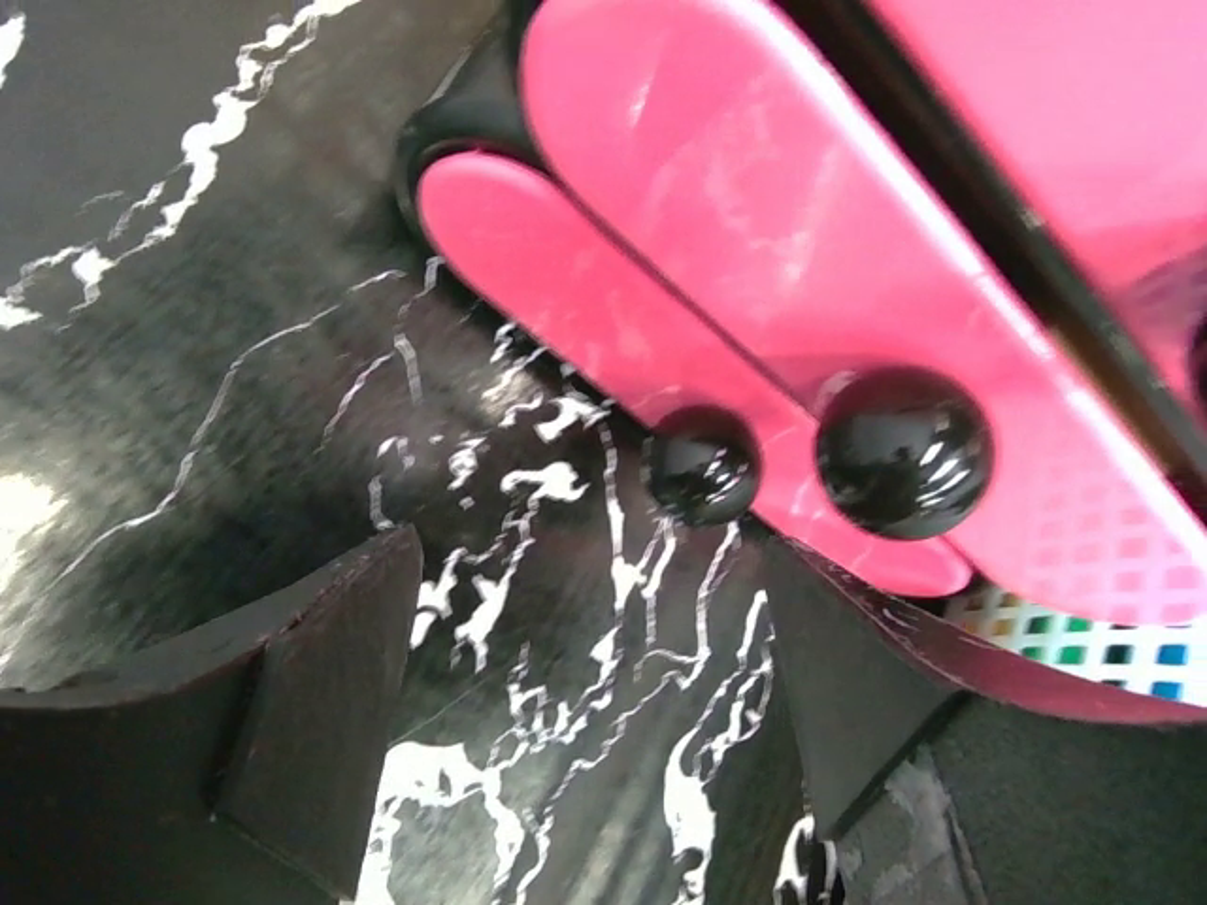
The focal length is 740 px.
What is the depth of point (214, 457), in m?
0.156
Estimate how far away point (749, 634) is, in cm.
22.7
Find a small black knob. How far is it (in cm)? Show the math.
Position in the image: (902, 434)
Edges: (817, 453), (992, 453)
Size in pixels = 992 - 817 = 175 px
Physical size ≈ 2.8 cm
Depth = focal length * physical size / size in pixels = 740 * 2.8 / 175 = 11.8 cm
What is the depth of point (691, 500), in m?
0.175
